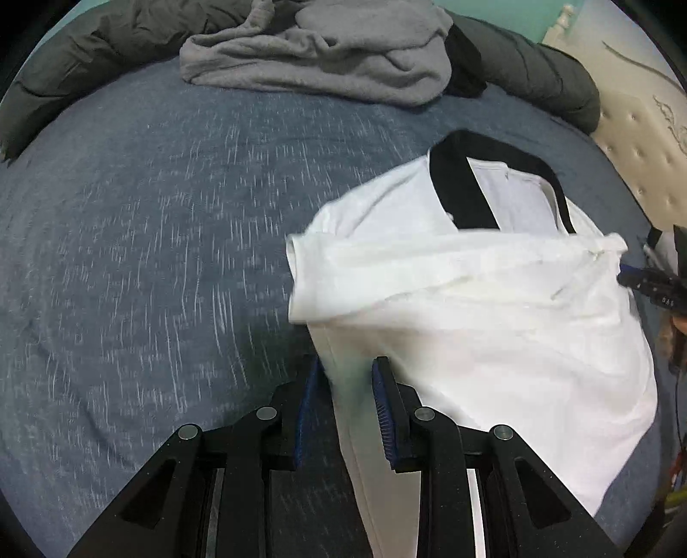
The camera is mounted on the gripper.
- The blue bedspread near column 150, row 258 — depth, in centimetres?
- About 12.9cm
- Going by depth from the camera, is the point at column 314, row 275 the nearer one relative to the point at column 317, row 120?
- Yes
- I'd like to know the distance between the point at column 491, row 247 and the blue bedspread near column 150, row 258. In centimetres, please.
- About 22.2cm
